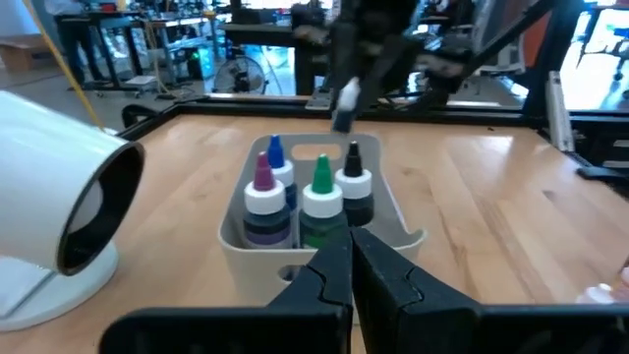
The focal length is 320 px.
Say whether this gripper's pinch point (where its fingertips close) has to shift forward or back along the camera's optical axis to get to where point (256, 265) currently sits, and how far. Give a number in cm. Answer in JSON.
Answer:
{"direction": "forward", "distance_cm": 9.4}

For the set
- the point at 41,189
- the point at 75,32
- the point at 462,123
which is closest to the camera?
the point at 41,189

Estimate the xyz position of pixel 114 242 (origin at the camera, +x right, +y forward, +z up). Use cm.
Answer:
(-21.1, 33.0, -6.4)

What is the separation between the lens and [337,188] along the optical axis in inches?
8.94

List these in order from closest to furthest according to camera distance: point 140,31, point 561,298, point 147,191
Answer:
point 561,298
point 147,191
point 140,31

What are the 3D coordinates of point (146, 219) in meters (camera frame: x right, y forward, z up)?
(-0.195, 0.364, -0.045)

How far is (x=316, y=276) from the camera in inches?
2.77

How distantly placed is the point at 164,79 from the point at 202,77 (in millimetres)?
526

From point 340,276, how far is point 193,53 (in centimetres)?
488.0

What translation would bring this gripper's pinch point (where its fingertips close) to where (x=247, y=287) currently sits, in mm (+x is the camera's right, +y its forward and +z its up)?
(-58, 110, -55)

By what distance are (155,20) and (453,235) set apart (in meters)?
4.562

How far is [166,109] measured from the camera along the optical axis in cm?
67.3

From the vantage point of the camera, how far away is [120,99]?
373.3 centimetres

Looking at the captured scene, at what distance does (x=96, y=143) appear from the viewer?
0.730 ft

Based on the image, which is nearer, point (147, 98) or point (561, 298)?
point (561, 298)

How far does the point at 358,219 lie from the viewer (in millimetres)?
248

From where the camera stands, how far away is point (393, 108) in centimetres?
65.7

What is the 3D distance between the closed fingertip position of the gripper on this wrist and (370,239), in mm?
17

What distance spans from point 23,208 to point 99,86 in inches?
182.81

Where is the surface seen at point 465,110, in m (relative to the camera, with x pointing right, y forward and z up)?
(0.316, 0.674, 0.149)

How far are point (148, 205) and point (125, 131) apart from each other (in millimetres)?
252

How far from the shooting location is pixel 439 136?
0.587 metres

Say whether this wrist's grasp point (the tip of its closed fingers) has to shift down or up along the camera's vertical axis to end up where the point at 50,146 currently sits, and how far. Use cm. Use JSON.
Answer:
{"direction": "up", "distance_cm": 4.2}

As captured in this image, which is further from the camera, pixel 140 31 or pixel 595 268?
pixel 140 31

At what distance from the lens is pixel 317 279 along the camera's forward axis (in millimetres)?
69

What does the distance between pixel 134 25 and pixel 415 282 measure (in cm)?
470.4

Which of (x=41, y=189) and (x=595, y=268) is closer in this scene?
(x=41, y=189)
